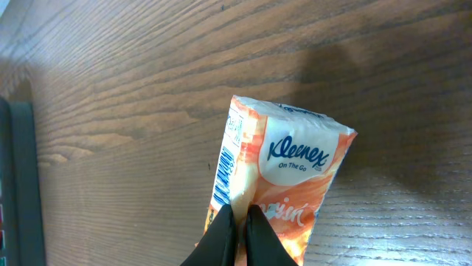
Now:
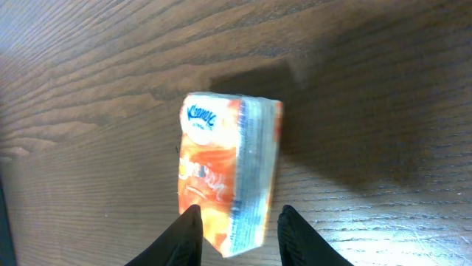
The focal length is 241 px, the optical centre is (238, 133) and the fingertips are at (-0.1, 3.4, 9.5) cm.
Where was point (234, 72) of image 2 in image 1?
[269, 95]
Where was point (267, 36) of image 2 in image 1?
[303, 63]
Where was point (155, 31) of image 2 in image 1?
[194, 54]
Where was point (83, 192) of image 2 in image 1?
[115, 201]
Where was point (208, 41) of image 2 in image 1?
[245, 66]
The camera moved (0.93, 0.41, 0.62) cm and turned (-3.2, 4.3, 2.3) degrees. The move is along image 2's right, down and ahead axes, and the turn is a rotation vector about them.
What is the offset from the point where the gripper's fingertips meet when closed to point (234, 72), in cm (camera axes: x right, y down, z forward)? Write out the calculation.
Same point in image 1: (269, 95)
Lens distortion: small
With the camera's turn undone = (269, 95) rotated by (3.2, -4.3, -2.3) degrees = (249, 81)
Disparity in x = 249 - 234 = 15 px
Pixels from centre = 249 - 238 = 11 px
Depth = (focal length × move right - pixels from centre × move ahead) / disparity = (241 × 0.93 - 11 × 0.62) / 15 = (224.13 - 6.82) / 15 = 217.31 / 15 = 14.5 cm
Right of the camera = (x - centre x) × depth / focal length = (234 - 238) × 14.5 / 241 = -0.2 cm
Down from the camera = (y - centre y) × depth / focal length = (72 - 133) × 14.5 / 241 = -3.7 cm
From the fingertips = (right, down, depth) - fingertips = (-0.2, -3.7, 14.5) - (-0.1, 3.4, 9.5) = (-0.1, -7.1, 5.0) cm
Would the fingertips close on that exact spot? no
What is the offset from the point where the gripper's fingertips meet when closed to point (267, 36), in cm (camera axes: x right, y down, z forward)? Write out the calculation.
Same point in image 1: (303, 63)
Lens distortion: small
With the camera's turn undone = (303, 63) rotated by (3.2, -4.3, -2.3) degrees = (282, 47)
Disparity in x = 282 - 267 = 15 px
Pixels from centre = 282 - 238 = 44 px
Depth = (focal length × move right - pixels from centre × move ahead) / disparity = (241 × 0.93 - 44 × 0.62) / 15 = (224.13 - 27.28) / 15 = 196.85 / 15 = 13.1 cm
Right of the camera = (x - centre x) × depth / focal length = (267 - 238) × 13.1 / 241 = 1.6 cm
Down from the camera = (y - centre y) × depth / focal length = (36 - 133) × 13.1 / 241 = -5.3 cm
From the fingertips = (right, down, depth) - fingertips = (1.6, -5.3, 13.1) - (-0.1, 3.4, 9.5) = (1.7, -8.7, 3.6) cm
Would the fingertips close on that exact spot? no
